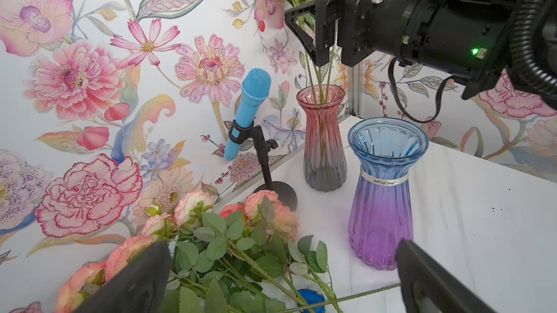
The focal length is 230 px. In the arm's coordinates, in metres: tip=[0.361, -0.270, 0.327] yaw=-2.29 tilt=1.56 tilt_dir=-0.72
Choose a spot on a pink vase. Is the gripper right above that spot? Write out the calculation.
Pink vase: at (322, 136)
Where the gripper would land: below the image
Offset right in the image ≈ 0.059 m
Offset up in the image ≈ 0.364 m
Image right, in the arm's axes = (cos(yaw), sin(yaw)) = (cos(-2.29), sin(-2.29)) = (-0.659, -0.752)
Image up, in the arm's axes = (-sin(yaw), cos(yaw)) = (0.752, -0.659)
Move = offset right × image right + offset up × image up = 0.059 × (-0.659, -0.752) + 0.364 × (0.752, -0.659) = (0.235, -0.284) m
New position = tip + move = (0.361, -0.270) + (0.235, -0.284) = (0.596, -0.554) m
Length of the move = √(0.235² + (-0.284)²) = 0.369 m
Lined up (within 0.02 m)? 0.369 ≥ 0.02, so no
